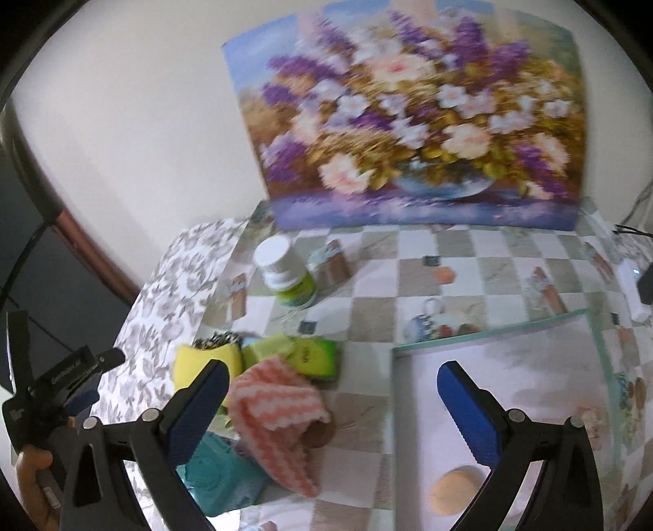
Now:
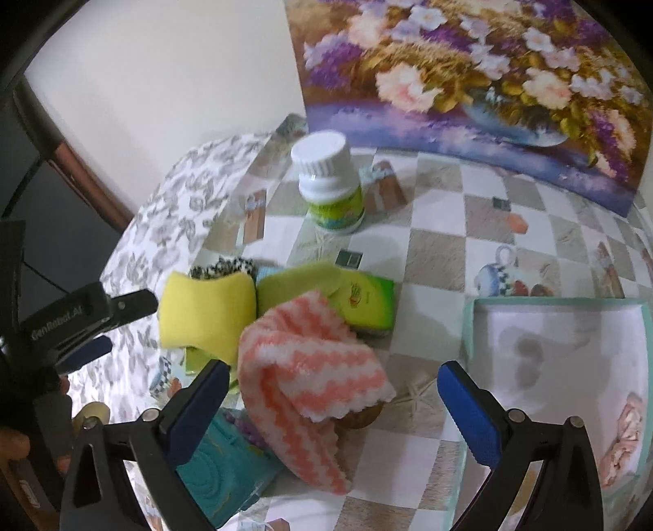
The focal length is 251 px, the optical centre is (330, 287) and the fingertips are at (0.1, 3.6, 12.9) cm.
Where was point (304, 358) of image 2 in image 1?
[266, 395]
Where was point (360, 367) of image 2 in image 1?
[302, 400]
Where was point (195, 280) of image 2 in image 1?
[198, 350]
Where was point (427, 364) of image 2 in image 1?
[365, 399]
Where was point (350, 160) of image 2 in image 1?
[296, 257]
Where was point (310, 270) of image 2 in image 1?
[274, 340]
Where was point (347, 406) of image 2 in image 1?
[290, 421]
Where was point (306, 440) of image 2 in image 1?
[275, 451]
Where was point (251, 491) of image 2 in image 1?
[242, 491]
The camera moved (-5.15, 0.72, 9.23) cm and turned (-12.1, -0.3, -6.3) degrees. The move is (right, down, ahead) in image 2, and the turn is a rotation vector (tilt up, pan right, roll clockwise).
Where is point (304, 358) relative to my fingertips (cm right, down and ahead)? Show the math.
In image 1: (266, 395)
Lens distortion: too large to triangulate
Depth: about 11.9 cm
Right of the camera = (x - centre x) * depth / focal length = (304 - 330) * 11.9 / 251 = -1.2 cm
Down from the camera = (y - centre y) * depth / focal length = (358 - 287) * 11.9 / 251 = 3.4 cm
From the fingertips = (right, down, depth) - fingertips = (-1.2, 3.4, 11.9) - (0.1, 3.6, 12.9) = (-1.3, -0.2, -1.0) cm
Between the fingers? yes
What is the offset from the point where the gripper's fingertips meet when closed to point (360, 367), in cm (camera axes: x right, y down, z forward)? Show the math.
In image 1: (302, 400)
Lens distortion: too large to triangulate
Depth: about 14.4 cm
Right of the camera = (x - centre x) * depth / focal length = (360 - 330) * 14.4 / 251 = 1.7 cm
Down from the camera = (y - centre y) * depth / focal length = (367 - 287) * 14.4 / 251 = 4.6 cm
From the fingertips = (right, down, depth) - fingertips = (1.7, 4.6, 14.4) - (0.1, 3.6, 12.9) = (1.6, 1.0, 1.5) cm
Between the fingers? maybe
